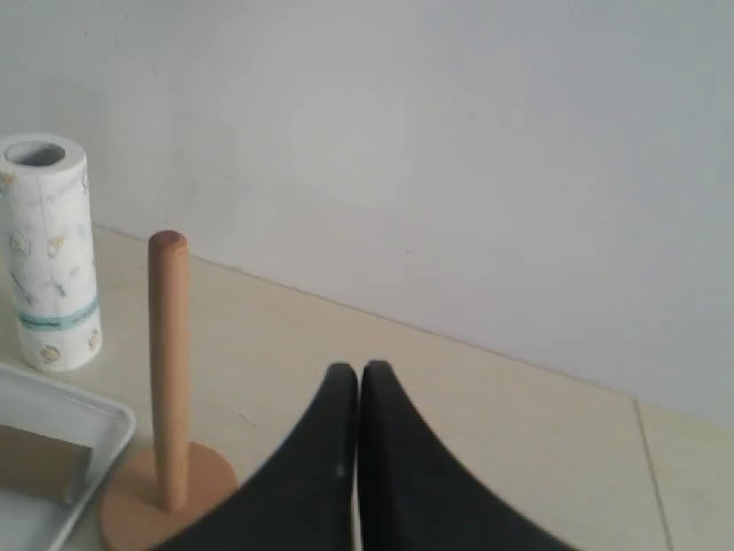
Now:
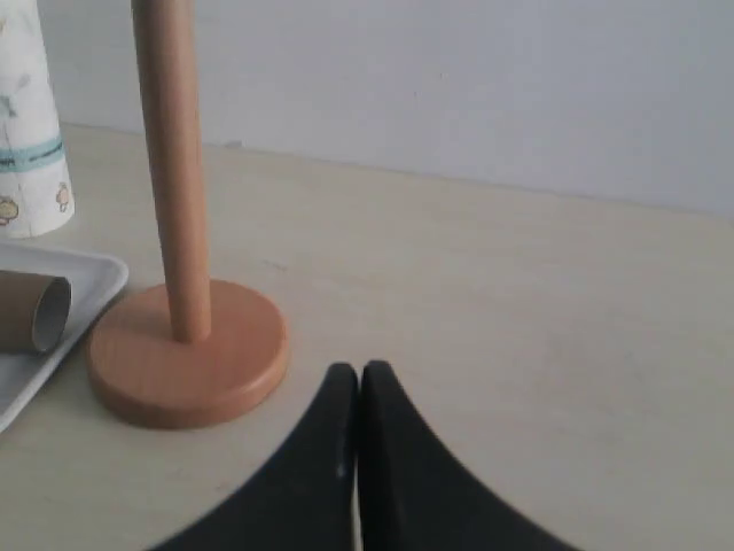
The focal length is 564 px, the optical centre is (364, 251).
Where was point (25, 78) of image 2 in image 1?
[75, 269]
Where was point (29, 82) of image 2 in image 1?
[78, 270]
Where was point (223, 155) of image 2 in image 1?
[228, 279]
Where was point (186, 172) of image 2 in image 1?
[175, 436]
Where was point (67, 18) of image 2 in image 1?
[114, 159]
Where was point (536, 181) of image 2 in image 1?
[481, 340]
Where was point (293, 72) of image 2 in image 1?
[292, 229]
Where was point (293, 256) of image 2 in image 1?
[263, 410]
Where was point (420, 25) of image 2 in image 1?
[397, 218]
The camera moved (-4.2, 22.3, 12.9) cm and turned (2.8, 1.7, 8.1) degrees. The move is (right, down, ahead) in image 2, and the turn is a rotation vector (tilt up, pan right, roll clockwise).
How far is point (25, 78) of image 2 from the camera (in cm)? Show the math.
In image 1: (75, 269)
Lens distortion: small
Corrected for the turn = (75, 269) rotated by (-2.8, -1.7, -8.1) degrees = (60, 340)
Shift in y = 340 − 78 = 262 px
Pixels from centre = 340 − 251 = 89 px
Depth = (focal length × move down − pixels from centre × move ahead) / shift = (564 × 22.3 − 89 × 12.9) / 262 = (12577.2 − 1148.1) / 262 = 11429.1 / 262 = 43.6 cm
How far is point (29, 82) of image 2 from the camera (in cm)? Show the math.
In image 1: (78, 270)
Lens distortion: small
Corrected for the turn = (78, 270) rotated by (-2.8, -1.7, -8.1) degrees = (63, 340)
Shift in y = 340 − 82 = 258 px
Pixels from centre = 340 − 251 = 89 px
Depth = (focal length × move down − pixels from centre × move ahead) / shift = (564 × 22.3 − 89 × 12.9) / 258 = (12577.2 − 1148.1) / 258 = 11429.1 / 258 = 44.3 cm
